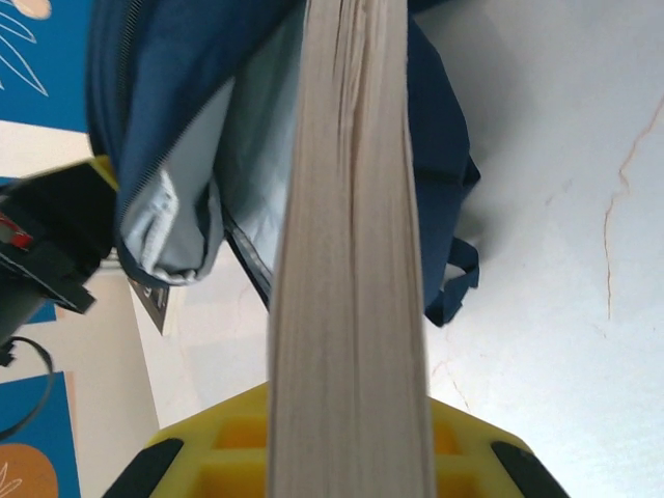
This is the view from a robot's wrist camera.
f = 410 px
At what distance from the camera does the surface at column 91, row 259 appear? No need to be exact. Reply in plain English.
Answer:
It's roughly 0.24 metres from the lens.
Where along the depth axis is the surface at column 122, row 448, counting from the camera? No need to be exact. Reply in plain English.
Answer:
Roughly 0.78 metres.
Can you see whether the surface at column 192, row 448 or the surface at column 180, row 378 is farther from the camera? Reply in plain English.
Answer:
The surface at column 180, row 378 is the more distant one.
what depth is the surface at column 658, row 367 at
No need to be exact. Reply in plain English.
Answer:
It's roughly 0.23 metres from the lens.
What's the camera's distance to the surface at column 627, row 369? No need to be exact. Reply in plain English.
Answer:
The surface at column 627, row 369 sits about 0.24 metres away.
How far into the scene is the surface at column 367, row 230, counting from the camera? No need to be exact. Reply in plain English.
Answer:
About 0.06 metres from the camera.
